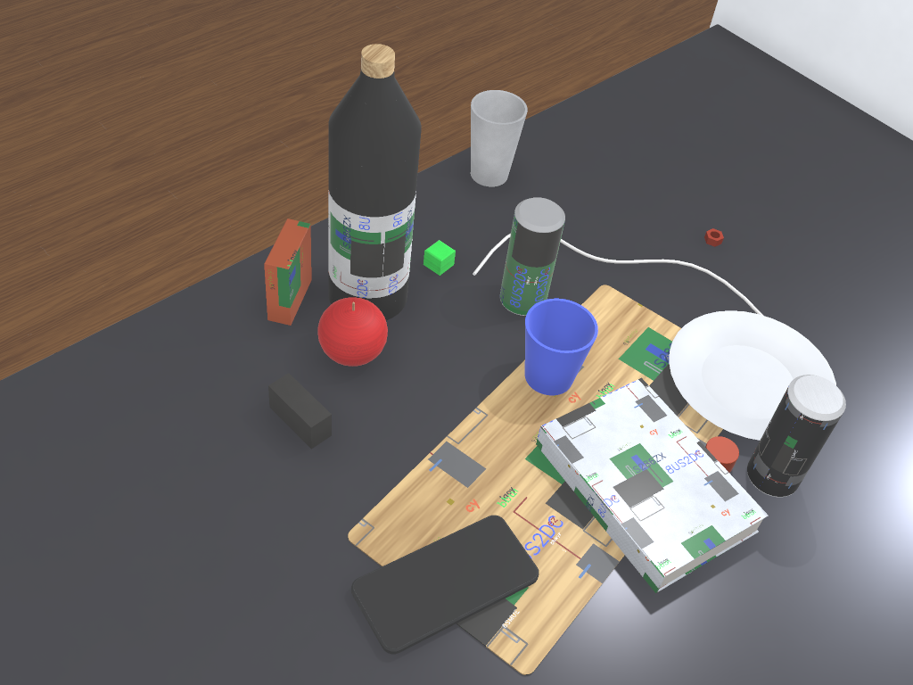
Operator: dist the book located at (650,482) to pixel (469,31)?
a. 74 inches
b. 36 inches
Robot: a. 74 inches
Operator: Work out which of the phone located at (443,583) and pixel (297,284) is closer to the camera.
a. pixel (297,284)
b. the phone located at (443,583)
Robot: b. the phone located at (443,583)
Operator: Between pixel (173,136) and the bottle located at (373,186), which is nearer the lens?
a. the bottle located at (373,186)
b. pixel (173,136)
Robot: a. the bottle located at (373,186)
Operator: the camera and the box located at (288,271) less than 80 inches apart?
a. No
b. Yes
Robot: b. Yes
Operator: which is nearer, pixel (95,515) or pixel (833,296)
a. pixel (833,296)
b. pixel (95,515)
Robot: b. pixel (95,515)
